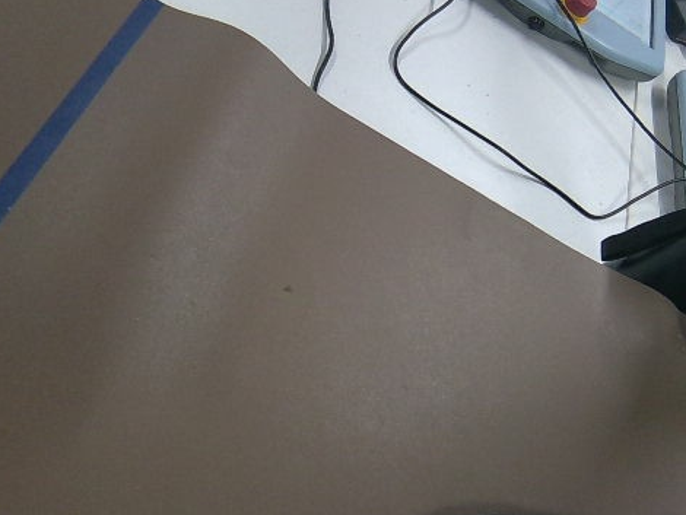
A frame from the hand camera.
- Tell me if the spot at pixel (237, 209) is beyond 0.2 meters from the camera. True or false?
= true
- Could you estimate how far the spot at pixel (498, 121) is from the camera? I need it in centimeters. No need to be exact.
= 60
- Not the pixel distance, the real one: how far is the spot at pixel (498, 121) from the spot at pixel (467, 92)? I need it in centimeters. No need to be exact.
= 4
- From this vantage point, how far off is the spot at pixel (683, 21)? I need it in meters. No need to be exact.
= 0.81
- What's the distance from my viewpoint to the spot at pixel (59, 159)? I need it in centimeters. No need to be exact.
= 29
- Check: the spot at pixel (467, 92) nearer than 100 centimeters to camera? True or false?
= true
